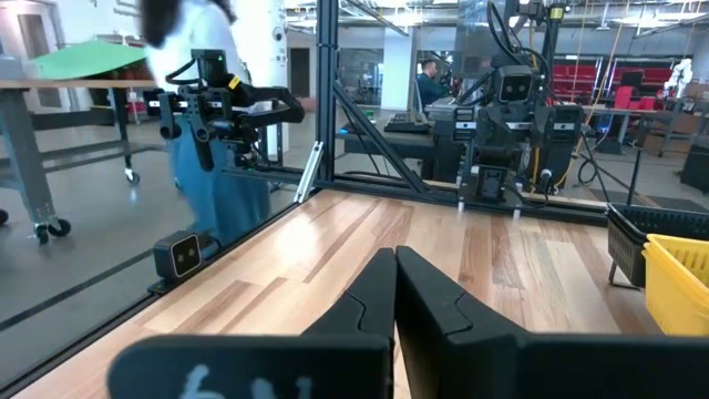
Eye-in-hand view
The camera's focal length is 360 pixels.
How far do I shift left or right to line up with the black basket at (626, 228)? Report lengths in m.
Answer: right by 0.278 meters
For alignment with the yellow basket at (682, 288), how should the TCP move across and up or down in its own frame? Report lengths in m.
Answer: right by 0.234 meters / down by 0.102 meters
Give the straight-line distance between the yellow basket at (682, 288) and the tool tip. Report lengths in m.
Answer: 0.288 meters
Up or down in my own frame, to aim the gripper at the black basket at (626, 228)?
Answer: down
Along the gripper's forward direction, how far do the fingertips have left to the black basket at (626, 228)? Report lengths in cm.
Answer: 25.5 centimeters
